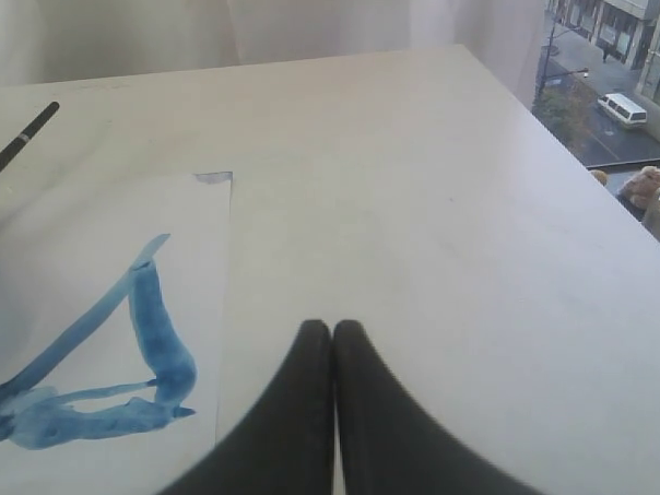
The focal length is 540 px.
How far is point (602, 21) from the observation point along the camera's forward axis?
2.418 m

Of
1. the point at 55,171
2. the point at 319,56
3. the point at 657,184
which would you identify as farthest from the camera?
the point at 657,184

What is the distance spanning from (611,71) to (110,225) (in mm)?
2568

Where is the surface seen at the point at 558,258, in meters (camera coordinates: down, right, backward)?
(0.007, 0.156, -0.373)

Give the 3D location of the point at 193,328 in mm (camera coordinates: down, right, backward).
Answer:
(50, -85, -340)

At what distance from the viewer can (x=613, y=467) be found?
0.855 ft

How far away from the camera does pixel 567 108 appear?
2186mm

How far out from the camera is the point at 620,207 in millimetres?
416

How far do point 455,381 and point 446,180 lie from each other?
204 mm

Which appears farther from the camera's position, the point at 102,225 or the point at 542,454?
the point at 102,225

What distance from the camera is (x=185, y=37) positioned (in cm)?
73.8

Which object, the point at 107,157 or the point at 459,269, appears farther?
the point at 107,157

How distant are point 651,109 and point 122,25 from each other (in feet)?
6.913

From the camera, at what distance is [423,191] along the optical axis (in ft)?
1.457

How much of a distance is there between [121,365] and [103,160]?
0.856 ft

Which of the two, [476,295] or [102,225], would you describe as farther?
[102,225]

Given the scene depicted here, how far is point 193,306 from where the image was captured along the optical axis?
0.355 metres

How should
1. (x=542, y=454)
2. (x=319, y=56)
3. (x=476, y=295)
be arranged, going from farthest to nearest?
(x=319, y=56) > (x=476, y=295) > (x=542, y=454)

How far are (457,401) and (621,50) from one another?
2.533 m

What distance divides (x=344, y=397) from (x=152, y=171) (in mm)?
443

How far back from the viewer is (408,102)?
578 mm

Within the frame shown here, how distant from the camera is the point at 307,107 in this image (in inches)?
22.87

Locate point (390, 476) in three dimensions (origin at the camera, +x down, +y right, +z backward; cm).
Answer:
(2.7, 0.7, -6.5)
